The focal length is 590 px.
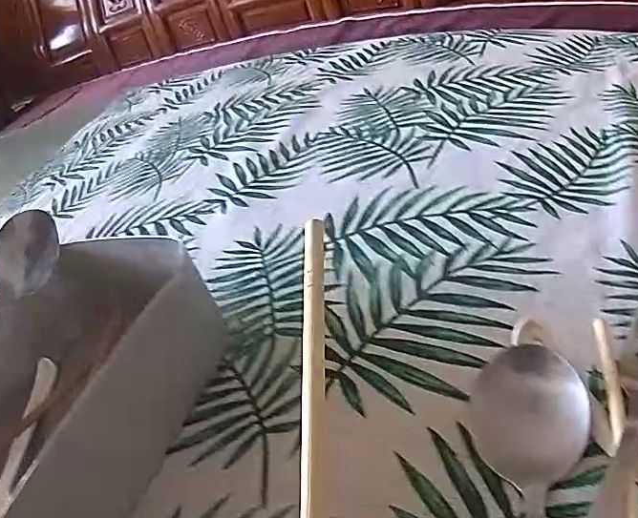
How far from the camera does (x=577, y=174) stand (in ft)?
1.036

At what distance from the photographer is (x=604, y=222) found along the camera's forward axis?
275mm

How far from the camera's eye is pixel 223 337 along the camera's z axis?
26.9 centimetres

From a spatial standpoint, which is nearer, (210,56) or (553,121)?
(553,121)

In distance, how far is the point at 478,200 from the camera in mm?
317

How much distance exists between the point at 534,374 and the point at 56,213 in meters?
0.446

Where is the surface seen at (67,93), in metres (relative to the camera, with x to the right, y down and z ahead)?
(-0.721, -0.525, 1.590)

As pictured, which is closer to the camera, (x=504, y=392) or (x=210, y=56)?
(x=504, y=392)

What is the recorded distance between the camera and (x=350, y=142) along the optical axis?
16.46 inches

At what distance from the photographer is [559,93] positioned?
409 millimetres

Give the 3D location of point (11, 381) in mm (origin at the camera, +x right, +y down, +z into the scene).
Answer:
(-167, 58, 284)

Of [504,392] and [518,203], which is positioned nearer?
[504,392]

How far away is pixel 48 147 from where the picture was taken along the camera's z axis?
0.720m

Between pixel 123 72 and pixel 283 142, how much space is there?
1.253m

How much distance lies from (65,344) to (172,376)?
11.3cm

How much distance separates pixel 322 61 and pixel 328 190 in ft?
0.944

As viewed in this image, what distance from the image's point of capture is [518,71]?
0.457m

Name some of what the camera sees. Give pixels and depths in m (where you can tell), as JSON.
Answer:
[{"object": "single wooden chopstick", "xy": [312, 362]}, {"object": "bin", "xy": [124, 420], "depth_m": 0.212}, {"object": "metal spoon", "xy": [535, 410], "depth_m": 0.190}]
